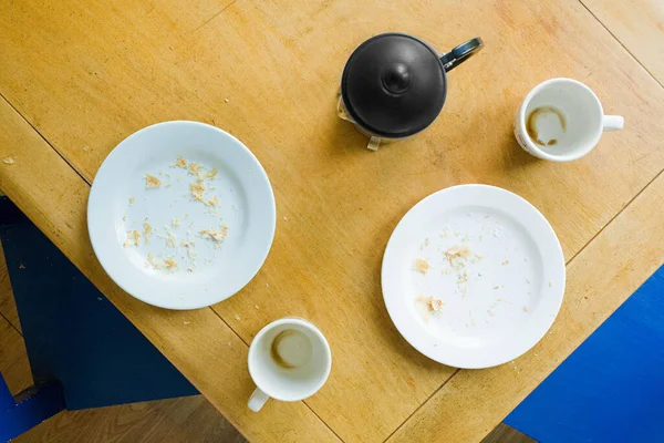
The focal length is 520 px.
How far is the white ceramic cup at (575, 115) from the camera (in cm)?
80.8
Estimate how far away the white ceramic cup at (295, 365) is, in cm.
77.7
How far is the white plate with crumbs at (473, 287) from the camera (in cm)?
82.0
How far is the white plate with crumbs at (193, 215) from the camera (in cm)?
77.6
